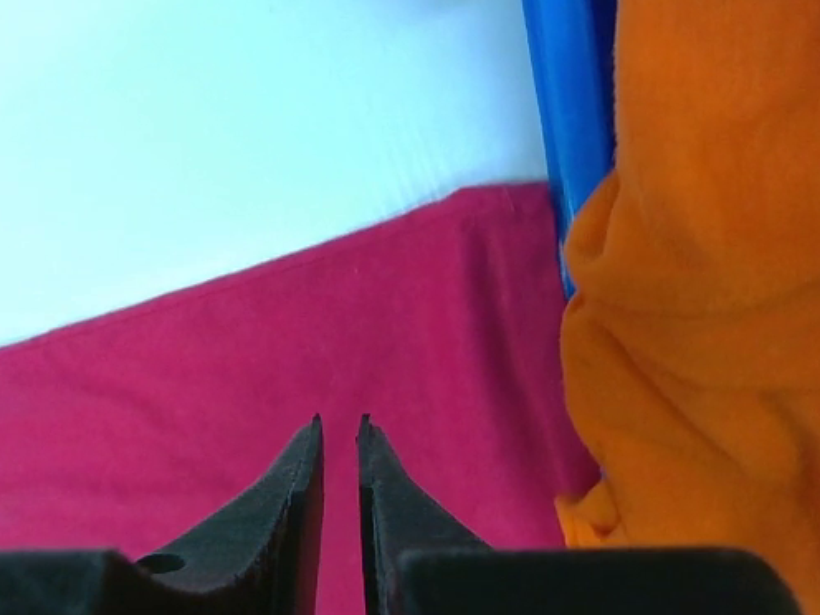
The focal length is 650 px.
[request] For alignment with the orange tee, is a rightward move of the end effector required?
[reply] Yes
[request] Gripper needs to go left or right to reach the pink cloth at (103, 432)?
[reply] Left
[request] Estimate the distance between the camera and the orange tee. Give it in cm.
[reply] Approx. 11.2cm
